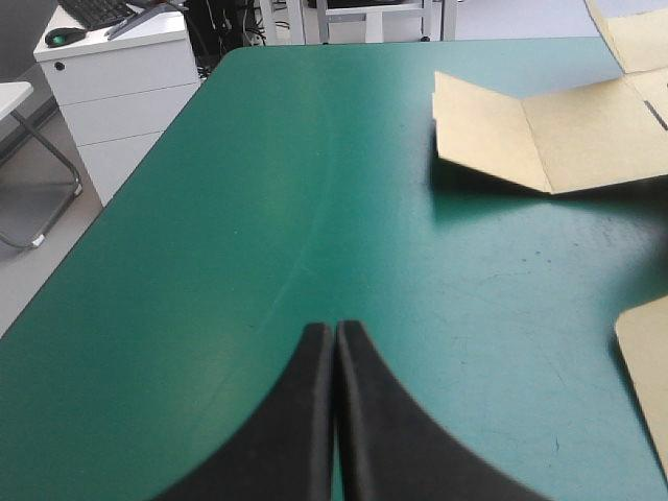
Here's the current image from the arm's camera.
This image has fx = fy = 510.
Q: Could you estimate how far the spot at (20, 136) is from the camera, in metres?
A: The camera is 2.332 metres from the spot at (20, 136).
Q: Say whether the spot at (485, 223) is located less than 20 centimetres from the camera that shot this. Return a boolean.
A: false
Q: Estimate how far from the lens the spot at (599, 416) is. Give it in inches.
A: Looks like 10.9 inches.
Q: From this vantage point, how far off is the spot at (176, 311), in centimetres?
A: I'd estimate 35.9 centimetres.
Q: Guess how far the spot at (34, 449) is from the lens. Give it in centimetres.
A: Roughly 28.9 centimetres from the viewpoint.
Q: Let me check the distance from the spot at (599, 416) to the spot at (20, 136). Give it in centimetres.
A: They're about 260.8 centimetres apart.
